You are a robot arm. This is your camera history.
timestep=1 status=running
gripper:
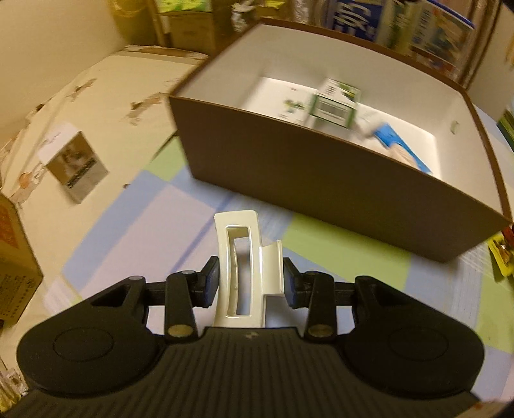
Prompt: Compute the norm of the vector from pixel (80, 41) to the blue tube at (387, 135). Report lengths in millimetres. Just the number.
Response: 1568

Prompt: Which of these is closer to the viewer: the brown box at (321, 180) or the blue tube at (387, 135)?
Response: brown box

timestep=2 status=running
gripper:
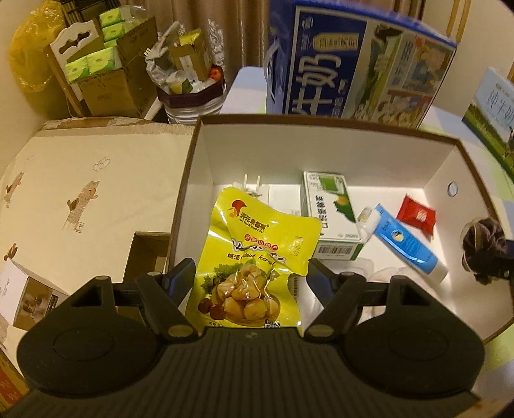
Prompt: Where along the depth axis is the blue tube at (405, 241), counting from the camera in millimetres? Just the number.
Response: 265

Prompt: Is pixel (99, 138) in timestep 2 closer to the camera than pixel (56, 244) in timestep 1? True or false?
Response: false

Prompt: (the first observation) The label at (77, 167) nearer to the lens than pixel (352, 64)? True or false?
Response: false

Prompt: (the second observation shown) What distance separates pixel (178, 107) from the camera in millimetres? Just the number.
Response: 919

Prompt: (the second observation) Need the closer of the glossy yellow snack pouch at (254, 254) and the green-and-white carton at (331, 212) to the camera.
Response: glossy yellow snack pouch

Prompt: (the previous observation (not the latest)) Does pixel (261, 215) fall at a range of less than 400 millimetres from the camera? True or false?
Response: true

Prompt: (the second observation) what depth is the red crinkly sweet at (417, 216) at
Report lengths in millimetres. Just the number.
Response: 274

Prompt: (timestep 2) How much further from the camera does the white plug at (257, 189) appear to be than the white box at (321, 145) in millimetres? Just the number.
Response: 57

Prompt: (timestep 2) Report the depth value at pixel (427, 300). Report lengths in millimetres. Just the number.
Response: 65

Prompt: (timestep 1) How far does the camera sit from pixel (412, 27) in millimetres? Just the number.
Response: 252

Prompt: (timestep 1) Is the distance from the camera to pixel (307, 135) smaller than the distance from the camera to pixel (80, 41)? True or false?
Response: true

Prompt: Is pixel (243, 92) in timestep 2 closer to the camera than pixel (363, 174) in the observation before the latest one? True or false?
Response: false

